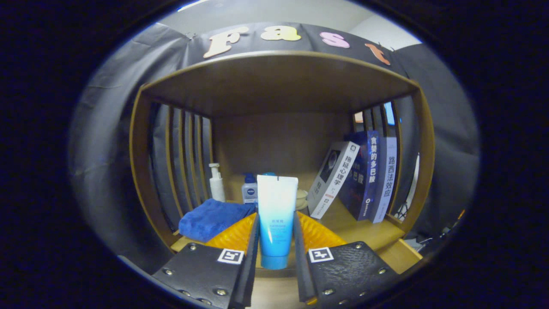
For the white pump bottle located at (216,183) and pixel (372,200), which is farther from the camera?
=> the white pump bottle located at (216,183)
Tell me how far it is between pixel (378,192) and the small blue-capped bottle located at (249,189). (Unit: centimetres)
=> roughly 37.4 centimeters
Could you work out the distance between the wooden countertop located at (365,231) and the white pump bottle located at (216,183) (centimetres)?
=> roughly 44.5 centimeters
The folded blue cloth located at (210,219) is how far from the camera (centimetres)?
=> roughly 26.1 centimeters
